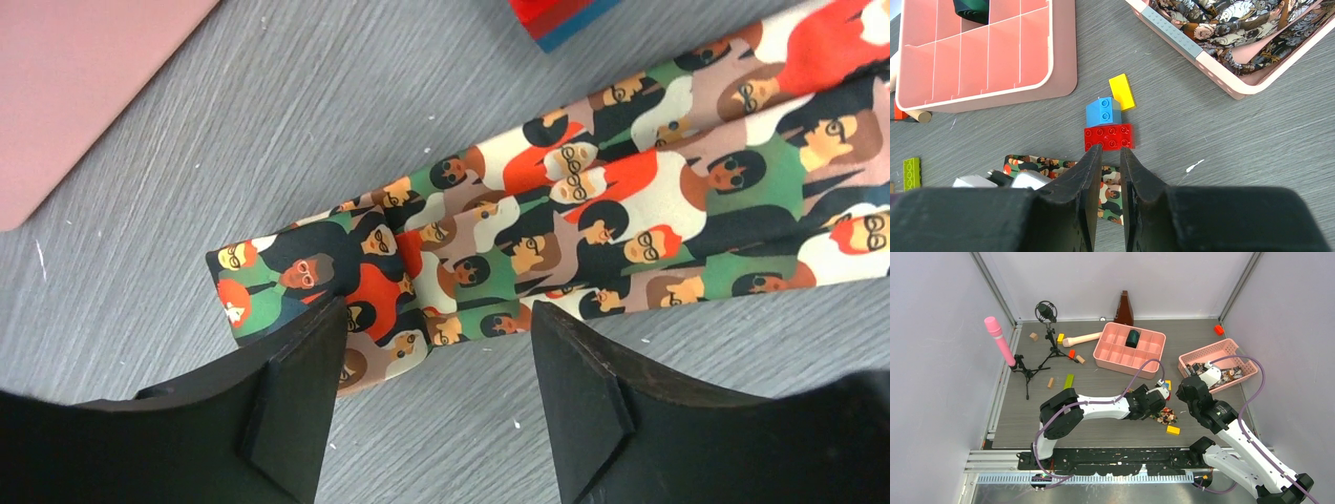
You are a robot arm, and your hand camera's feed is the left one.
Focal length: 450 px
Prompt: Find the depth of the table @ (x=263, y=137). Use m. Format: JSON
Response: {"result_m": 0.191}

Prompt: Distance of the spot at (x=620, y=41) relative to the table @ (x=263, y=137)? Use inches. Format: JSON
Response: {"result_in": 5.6}

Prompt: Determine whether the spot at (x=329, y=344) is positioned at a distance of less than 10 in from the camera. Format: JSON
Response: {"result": true}

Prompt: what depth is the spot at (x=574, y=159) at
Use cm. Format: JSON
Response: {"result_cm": 14.3}

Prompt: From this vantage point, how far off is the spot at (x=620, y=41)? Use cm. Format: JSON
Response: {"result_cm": 13.5}

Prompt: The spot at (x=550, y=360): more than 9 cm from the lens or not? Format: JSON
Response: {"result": true}

